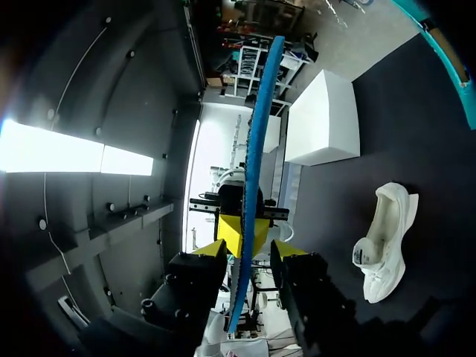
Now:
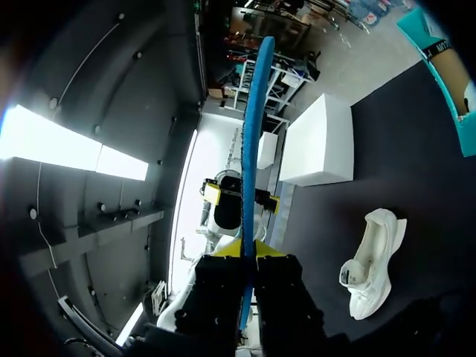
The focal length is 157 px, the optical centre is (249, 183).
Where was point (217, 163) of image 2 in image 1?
[222, 151]
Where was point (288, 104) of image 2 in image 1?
[289, 87]
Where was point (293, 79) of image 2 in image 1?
[292, 61]
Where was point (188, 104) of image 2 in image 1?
[188, 96]
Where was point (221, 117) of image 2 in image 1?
[222, 106]
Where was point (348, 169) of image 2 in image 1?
[354, 144]
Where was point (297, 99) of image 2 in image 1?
[297, 81]
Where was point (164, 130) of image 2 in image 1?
[166, 124]
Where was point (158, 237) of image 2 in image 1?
[169, 230]
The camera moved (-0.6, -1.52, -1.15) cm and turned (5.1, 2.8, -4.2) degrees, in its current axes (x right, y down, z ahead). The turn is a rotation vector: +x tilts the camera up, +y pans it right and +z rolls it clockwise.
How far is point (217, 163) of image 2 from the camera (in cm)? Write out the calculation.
Match in image 1: (222, 151)
Lens distortion: small
Without the rotation = (222, 151) rotated by (-5.1, -2.8, 4.2) degrees = (216, 163)
Parallax in x = 216 - 217 = -1 px, too small to triangulate
Depth ~ 471.5 cm
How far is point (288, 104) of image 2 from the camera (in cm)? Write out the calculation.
Match in image 1: (289, 87)
Lens distortion: too large to triangulate
Depth ~ 371.2 cm
